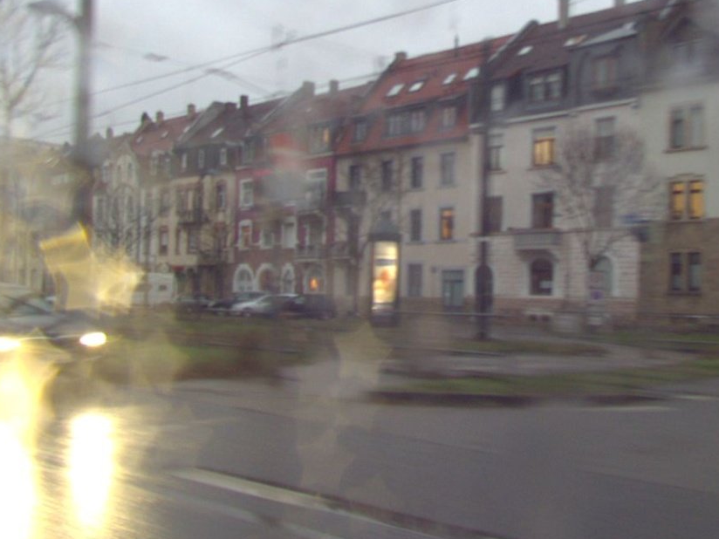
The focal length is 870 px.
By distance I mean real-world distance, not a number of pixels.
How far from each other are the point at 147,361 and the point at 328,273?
1828 inches

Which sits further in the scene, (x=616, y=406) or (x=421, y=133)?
(x=421, y=133)

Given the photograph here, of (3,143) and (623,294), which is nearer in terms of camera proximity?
(3,143)

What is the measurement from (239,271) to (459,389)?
58.6m

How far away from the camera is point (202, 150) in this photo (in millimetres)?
72609

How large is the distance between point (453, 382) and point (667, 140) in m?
34.7

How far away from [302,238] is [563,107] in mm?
22890

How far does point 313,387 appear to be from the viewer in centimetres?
1176

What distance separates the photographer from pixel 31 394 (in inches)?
458

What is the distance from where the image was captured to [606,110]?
44.4 meters

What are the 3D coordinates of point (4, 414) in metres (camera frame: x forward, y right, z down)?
(11.57, -4.62, 1.85)

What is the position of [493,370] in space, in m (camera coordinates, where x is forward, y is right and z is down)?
(13.81, 2.14, 1.57)

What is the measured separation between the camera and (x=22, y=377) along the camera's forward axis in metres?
11.8

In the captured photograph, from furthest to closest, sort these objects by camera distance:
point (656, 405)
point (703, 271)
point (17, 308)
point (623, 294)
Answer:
point (623, 294), point (703, 271), point (17, 308), point (656, 405)

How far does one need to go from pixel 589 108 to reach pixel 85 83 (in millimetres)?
33814

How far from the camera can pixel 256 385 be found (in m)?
12.3

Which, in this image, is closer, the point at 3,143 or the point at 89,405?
the point at 89,405

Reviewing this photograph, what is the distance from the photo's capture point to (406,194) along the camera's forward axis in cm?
5498

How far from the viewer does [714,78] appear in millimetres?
40115

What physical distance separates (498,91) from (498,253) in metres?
9.16

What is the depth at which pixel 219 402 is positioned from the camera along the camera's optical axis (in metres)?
10.6

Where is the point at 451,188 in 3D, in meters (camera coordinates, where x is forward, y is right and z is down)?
(52.17, 5.58, -4.71)

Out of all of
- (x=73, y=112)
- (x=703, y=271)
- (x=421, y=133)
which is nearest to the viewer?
(x=73, y=112)
